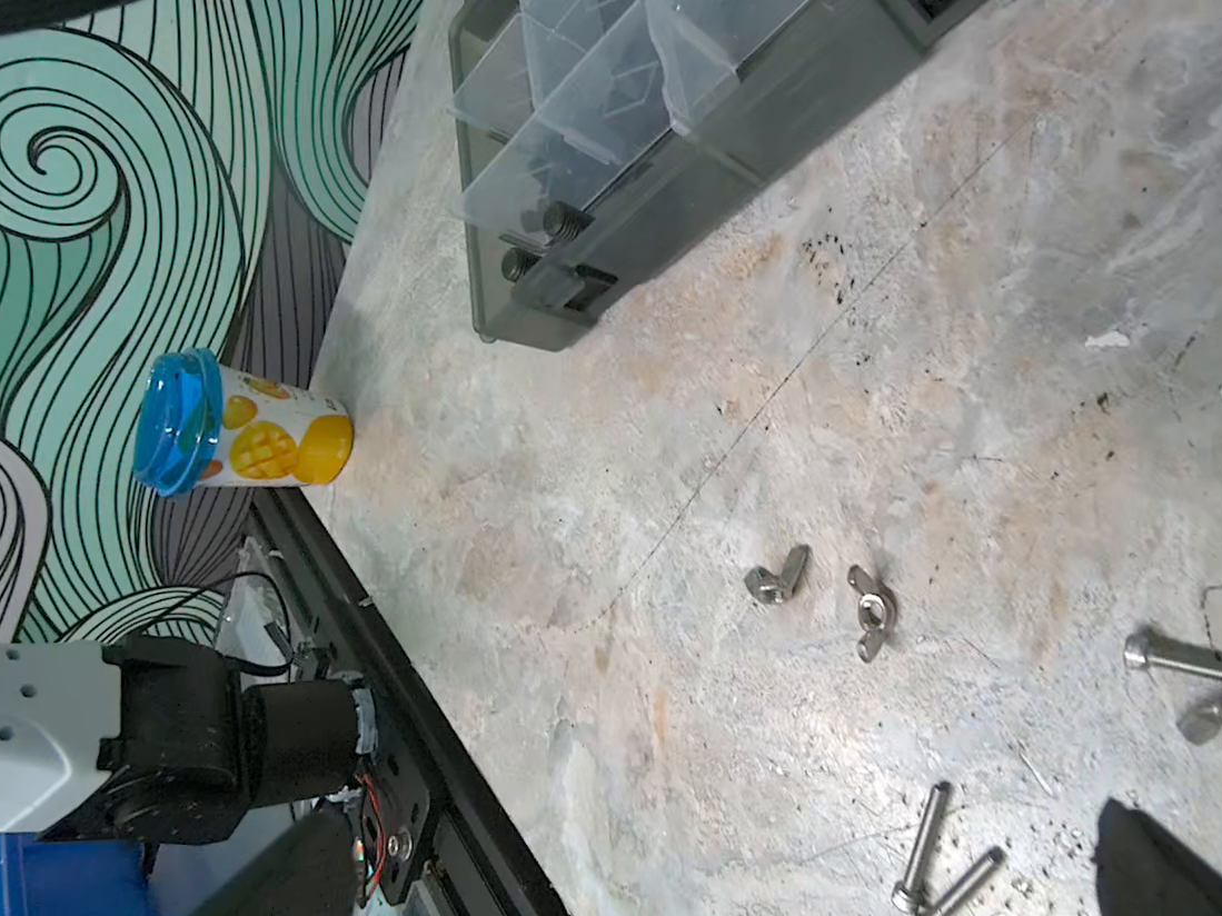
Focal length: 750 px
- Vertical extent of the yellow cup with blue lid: 4.6in
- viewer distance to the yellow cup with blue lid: 18.8in
